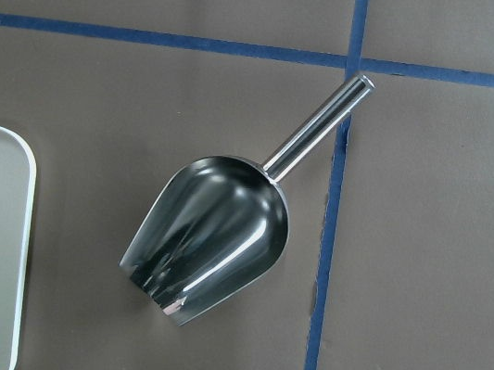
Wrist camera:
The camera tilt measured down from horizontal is 83 deg.
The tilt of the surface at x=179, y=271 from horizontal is 13 deg.
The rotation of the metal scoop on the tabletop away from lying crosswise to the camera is 43 deg.
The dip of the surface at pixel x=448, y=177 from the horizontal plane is 0 deg.
